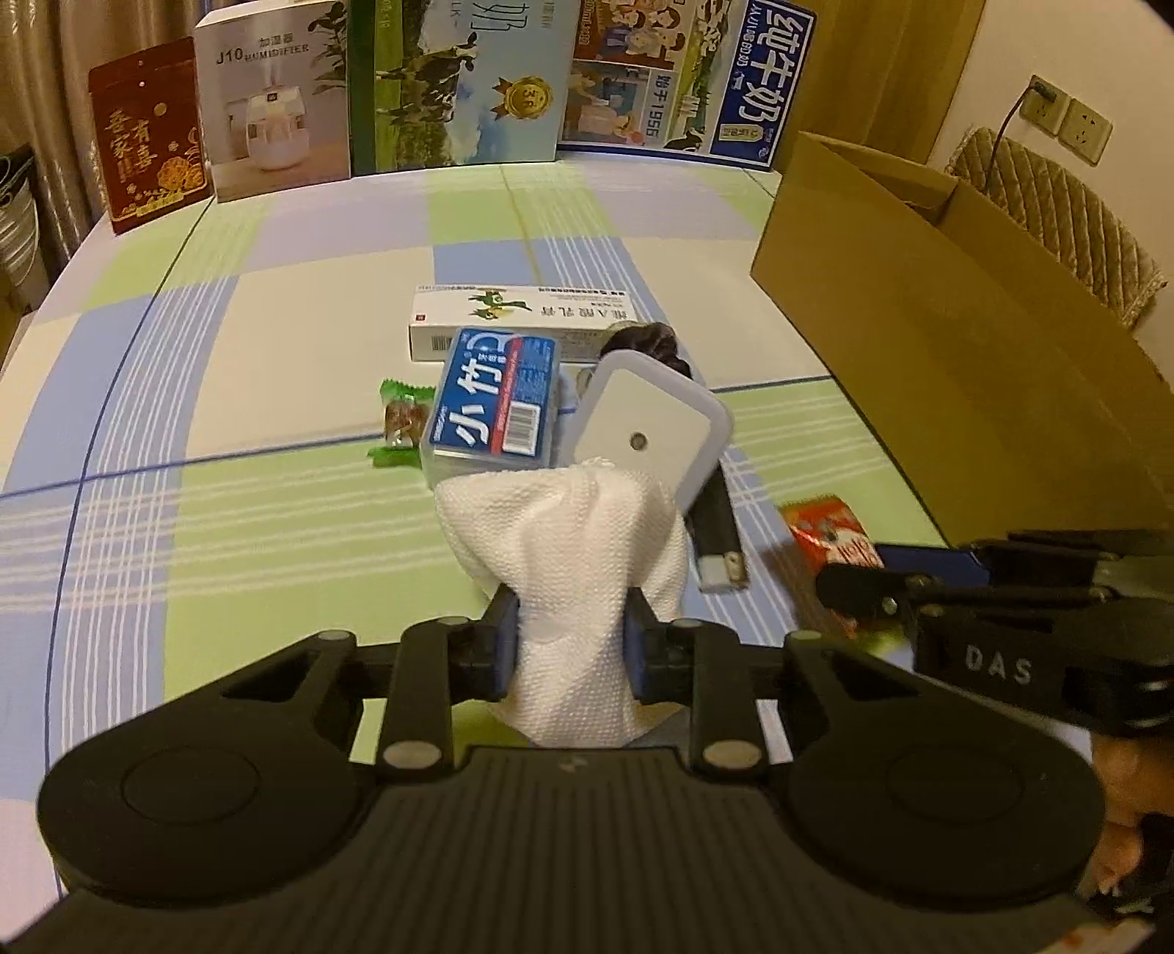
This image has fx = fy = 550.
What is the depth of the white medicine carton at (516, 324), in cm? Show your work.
Real size ≈ 11.5 cm
Edge pixels: (407, 323), (624, 325)
Size in pixels = √((624 - 407)² + (325 - 323)²) = 217 px
Distance from the camera = focal length × real size / size in pixels = 550 × 11.5 / 217 = 29.1 cm
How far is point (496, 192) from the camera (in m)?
0.434
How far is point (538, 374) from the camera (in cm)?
25.5
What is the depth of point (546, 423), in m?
0.240
